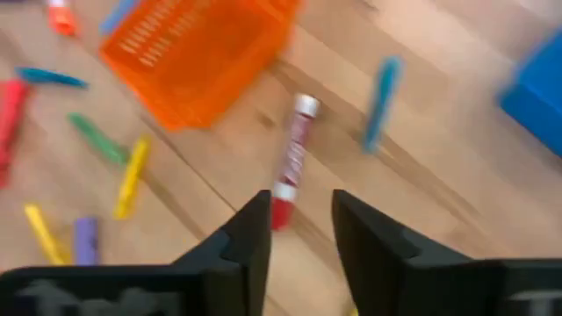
> Would pushing the yellow marker at x=124, y=210 to the left, as seen from the camera, move it toward the red marker at x=285, y=187? Return JSON.
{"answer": "no"}
> If the picture were rotated 270 degrees clockwise, would the red marker at x=285, y=187 appear below or above the yellow marker at x=124, y=210? Return JSON.
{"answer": "above"}
